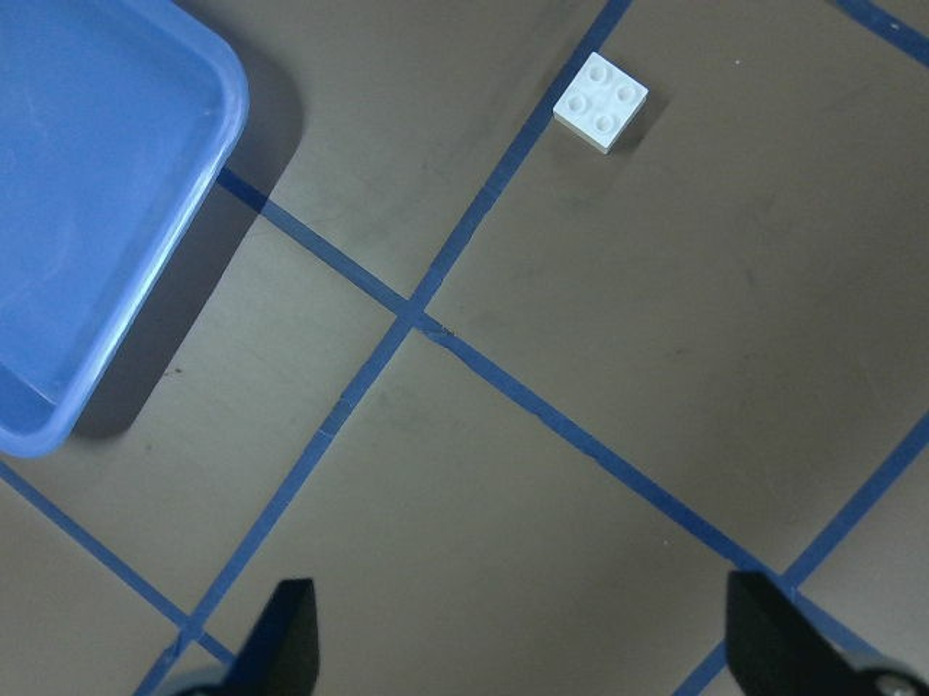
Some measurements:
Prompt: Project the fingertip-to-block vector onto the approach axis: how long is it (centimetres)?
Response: 17.2 cm

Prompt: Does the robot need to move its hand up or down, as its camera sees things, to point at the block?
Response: up

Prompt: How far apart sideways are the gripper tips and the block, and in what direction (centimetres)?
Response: right by 5.0 cm

